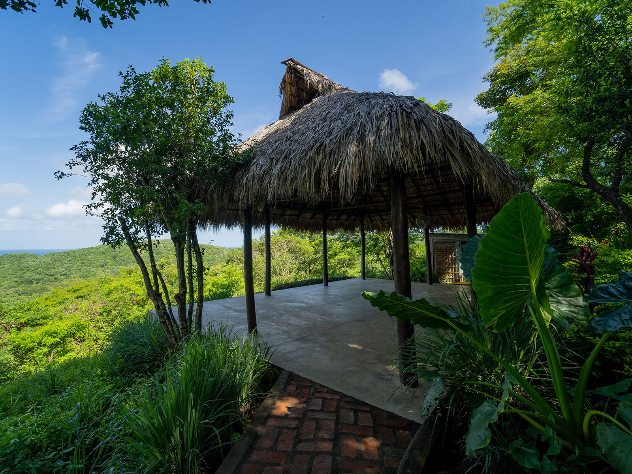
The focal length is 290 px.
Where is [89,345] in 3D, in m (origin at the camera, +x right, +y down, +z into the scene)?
(-7.93, 3.79, 9.59)

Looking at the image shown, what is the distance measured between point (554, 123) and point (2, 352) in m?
17.2

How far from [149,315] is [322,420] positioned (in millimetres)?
3460

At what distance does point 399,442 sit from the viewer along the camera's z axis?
1.87 meters

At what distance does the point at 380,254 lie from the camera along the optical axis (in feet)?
36.6

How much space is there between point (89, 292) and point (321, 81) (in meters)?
14.0

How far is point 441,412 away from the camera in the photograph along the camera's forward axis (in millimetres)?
1956

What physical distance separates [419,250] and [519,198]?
11.8m

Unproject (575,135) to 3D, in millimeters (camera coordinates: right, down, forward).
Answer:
(5322, -2103, 6241)

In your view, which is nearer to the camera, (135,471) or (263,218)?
(135,471)

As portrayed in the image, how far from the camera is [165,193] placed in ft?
10.7

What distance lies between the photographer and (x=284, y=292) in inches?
297

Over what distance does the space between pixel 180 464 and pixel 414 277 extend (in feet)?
29.7

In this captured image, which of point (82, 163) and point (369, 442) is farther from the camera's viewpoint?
point (82, 163)

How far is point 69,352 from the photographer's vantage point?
9.43 m

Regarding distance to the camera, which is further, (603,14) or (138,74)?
(603,14)

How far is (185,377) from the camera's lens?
1.85 m

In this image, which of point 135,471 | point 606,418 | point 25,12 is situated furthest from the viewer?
point 25,12

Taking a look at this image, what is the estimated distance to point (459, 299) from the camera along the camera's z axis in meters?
2.56

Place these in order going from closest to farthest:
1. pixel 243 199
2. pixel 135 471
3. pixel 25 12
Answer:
pixel 135 471 < pixel 25 12 < pixel 243 199

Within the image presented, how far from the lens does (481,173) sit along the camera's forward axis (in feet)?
9.83

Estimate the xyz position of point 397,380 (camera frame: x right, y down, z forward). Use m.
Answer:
(0.72, 1.30, 2.65)

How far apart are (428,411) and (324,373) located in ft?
3.69
